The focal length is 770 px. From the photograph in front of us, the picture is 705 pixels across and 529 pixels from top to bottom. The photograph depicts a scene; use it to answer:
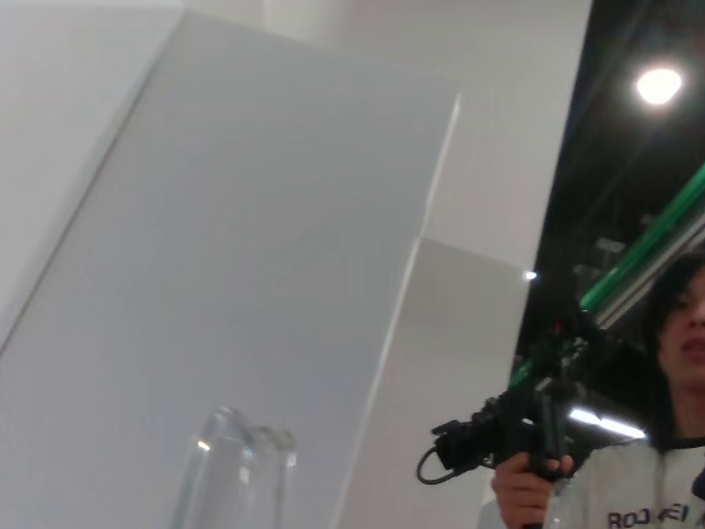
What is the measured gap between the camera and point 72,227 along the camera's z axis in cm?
83.9

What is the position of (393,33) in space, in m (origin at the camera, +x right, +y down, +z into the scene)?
(0.120, -0.687, 2.317)

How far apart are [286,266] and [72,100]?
0.919ft

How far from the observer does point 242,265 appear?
0.85 metres

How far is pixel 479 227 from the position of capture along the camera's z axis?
6.945 ft

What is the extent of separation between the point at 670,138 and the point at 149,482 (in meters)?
4.26

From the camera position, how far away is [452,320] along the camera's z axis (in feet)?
6.58

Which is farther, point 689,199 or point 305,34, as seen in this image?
point 689,199

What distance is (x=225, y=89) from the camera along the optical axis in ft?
3.08

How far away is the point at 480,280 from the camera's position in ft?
6.76

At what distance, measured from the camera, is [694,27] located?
12.314 feet

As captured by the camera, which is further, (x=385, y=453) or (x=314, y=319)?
(x=385, y=453)

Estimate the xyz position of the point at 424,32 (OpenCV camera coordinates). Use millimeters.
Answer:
(215, -696, 2337)

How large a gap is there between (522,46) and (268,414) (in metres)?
1.88

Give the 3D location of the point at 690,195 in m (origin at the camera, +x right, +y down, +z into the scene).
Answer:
(1.687, -0.344, 3.947)

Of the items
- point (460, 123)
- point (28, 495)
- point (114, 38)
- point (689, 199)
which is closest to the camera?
point (28, 495)

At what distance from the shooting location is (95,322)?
2.640 ft

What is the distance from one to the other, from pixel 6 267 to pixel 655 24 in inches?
147.86

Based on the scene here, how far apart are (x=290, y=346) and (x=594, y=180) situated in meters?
4.54

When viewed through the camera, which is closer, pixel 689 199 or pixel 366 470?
pixel 366 470

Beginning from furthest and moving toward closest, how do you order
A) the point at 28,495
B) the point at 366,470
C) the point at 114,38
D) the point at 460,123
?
the point at 460,123 > the point at 366,470 > the point at 114,38 > the point at 28,495

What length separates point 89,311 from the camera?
0.81m

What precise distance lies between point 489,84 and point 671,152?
2.62 meters
